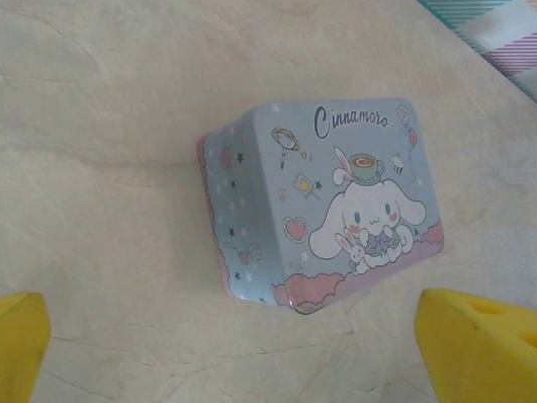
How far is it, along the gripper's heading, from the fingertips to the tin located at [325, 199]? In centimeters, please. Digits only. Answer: 14.9
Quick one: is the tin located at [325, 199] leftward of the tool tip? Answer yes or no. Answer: no
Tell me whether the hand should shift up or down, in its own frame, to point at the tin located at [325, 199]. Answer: down
